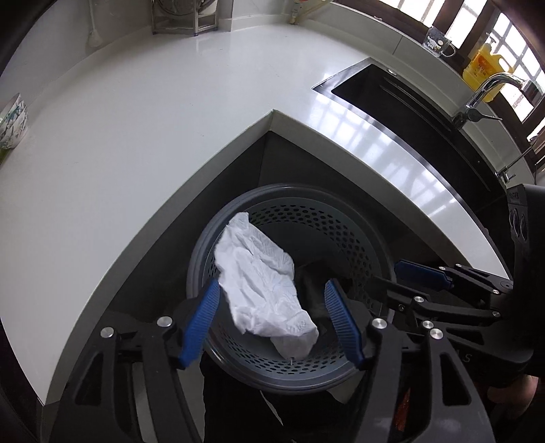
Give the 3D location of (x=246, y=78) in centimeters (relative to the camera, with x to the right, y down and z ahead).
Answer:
(-3.8, -22.4, 25.2)

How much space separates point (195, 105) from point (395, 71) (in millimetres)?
643

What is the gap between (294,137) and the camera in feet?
0.814

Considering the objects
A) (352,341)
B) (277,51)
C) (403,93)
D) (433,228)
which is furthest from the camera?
(403,93)

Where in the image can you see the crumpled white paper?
[264, 283]

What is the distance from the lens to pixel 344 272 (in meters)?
0.355

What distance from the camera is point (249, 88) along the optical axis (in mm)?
241

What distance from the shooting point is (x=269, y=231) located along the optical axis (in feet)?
1.184

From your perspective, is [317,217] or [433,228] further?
[317,217]

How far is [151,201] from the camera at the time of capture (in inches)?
6.31

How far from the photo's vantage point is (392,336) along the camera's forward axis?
0.065 m

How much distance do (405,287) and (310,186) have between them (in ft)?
0.603

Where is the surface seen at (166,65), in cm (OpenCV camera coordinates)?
(-19.2, -29.4, 25.4)

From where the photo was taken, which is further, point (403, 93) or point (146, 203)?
point (403, 93)

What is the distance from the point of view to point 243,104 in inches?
8.82

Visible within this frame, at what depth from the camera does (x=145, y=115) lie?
0.199 m

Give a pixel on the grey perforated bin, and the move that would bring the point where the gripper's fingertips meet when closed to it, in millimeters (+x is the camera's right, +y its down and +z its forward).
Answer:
(341, 218), offset (102, -49, 165)

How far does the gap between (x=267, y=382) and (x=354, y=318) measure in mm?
164

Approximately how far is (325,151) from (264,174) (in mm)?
164
